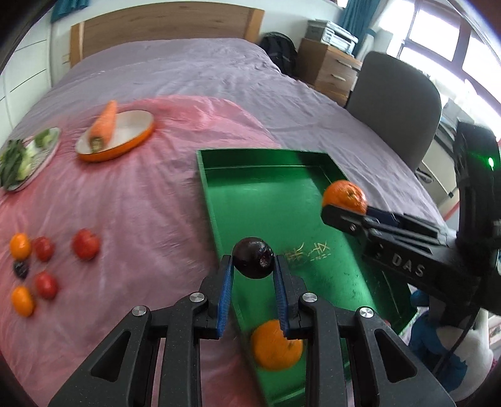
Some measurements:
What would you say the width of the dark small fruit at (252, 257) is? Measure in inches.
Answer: about 1.0 inches
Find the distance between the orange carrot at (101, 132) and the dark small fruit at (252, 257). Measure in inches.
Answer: about 12.5 inches
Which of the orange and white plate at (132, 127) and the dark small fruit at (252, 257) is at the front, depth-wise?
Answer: the dark small fruit
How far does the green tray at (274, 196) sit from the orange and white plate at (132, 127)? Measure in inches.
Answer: about 11.5 inches
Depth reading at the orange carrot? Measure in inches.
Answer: about 8.9 inches
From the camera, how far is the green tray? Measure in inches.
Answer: about 9.9 inches
